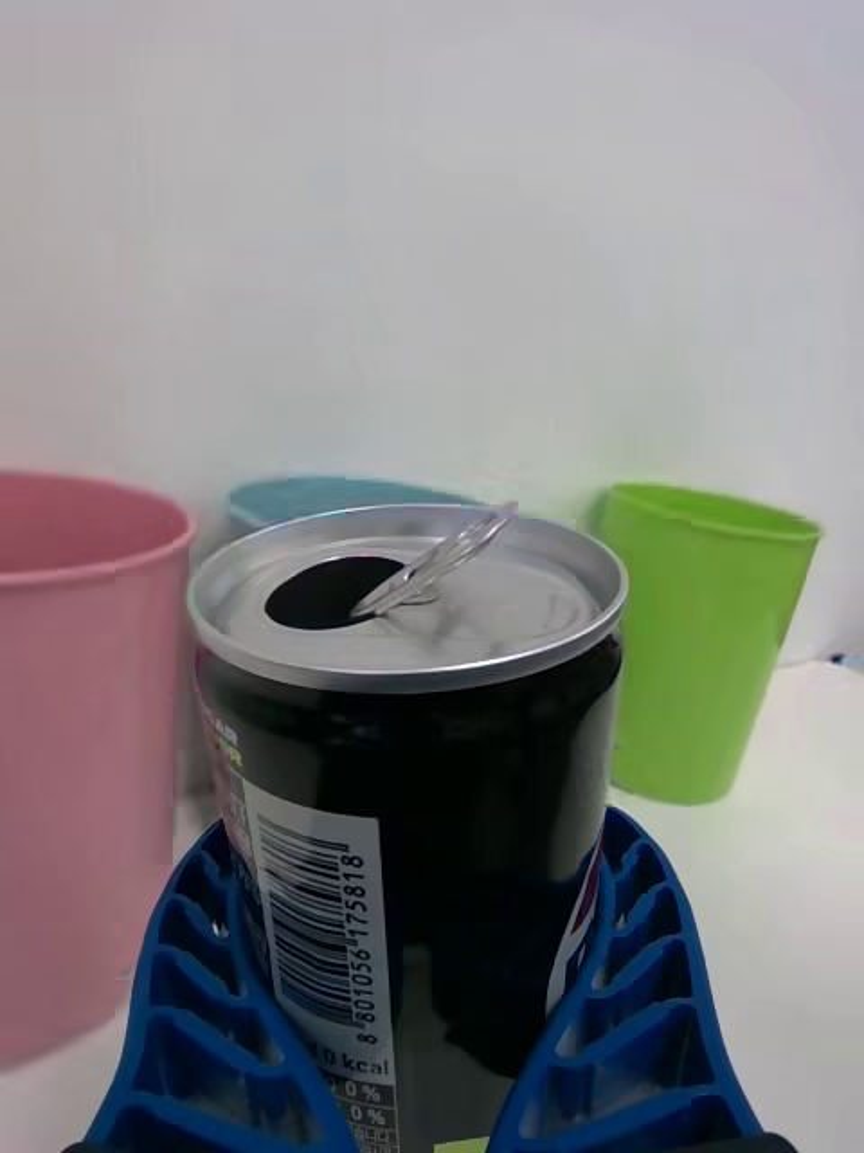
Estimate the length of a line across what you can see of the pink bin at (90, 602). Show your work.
Actual size ≈ 25.5 cm
Opposite edges: (96, 481), (96, 1024)
Apparent size = 1024 - 481 = 543 px
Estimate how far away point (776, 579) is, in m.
0.494
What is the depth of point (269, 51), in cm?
36.5
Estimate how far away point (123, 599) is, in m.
0.257
